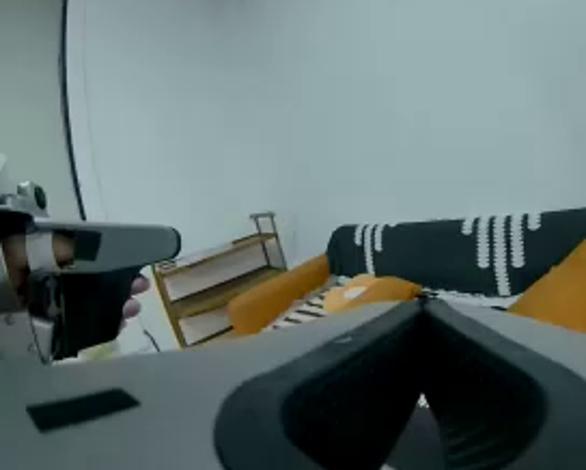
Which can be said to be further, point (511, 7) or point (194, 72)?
point (194, 72)

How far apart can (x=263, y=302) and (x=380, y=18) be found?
135.2 cm

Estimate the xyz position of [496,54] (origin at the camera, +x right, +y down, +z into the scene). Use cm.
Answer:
(66.6, -60.4, 84.0)

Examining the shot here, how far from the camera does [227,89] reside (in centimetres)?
214.1

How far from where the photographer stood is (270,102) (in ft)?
6.42

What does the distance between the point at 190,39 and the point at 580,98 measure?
222.6cm

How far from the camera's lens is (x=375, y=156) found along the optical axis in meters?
1.42

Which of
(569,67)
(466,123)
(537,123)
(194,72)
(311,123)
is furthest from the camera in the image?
(194,72)

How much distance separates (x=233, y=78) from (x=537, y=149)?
77.66 inches

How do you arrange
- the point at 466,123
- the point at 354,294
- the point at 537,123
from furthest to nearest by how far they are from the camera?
1. the point at 354,294
2. the point at 466,123
3. the point at 537,123

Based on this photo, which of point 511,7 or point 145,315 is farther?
point 145,315

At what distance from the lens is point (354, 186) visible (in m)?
1.59

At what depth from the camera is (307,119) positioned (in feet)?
5.67

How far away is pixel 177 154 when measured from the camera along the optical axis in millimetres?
2028

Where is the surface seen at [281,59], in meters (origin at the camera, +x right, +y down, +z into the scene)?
(-0.123, -0.990, 1.773)

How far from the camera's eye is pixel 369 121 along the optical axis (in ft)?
4.57

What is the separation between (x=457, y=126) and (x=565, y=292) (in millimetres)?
709

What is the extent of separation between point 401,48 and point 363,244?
0.93 m

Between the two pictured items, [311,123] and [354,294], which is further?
[311,123]

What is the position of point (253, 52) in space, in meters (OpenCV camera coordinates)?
(-0.325, -1.137, 1.986)

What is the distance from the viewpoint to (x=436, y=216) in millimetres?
1272

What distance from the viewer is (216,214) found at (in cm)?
217.1

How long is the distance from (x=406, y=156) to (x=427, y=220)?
29.6 cm
